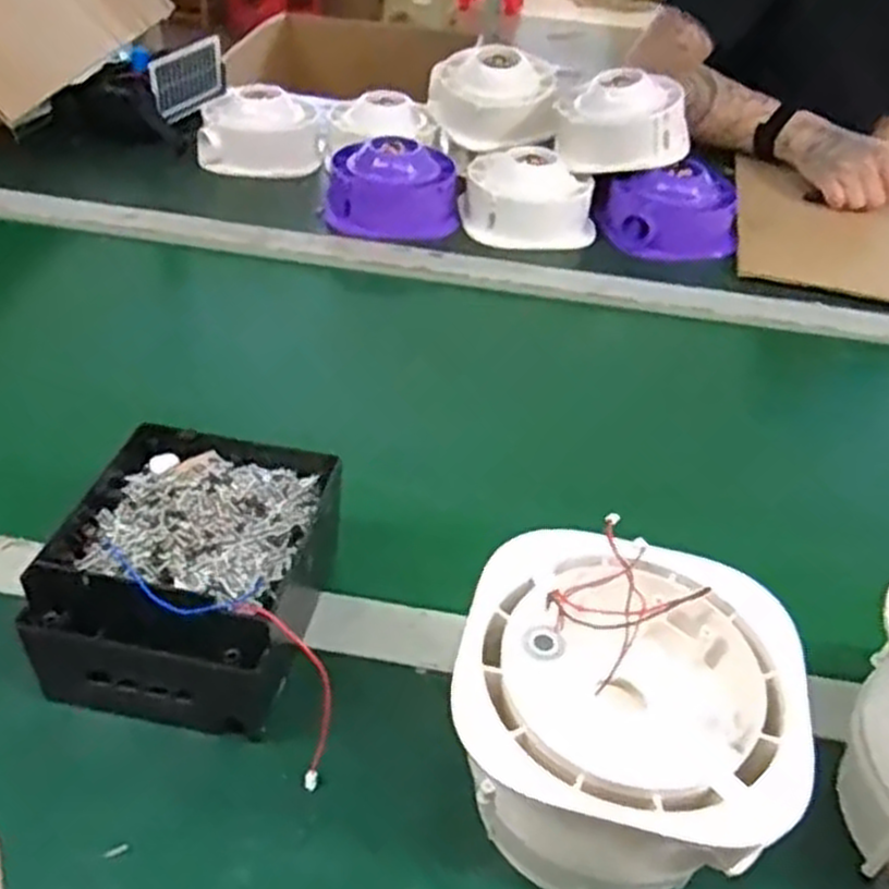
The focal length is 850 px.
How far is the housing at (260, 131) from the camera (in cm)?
95.7
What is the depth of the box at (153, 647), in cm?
45.2
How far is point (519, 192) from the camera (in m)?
0.85
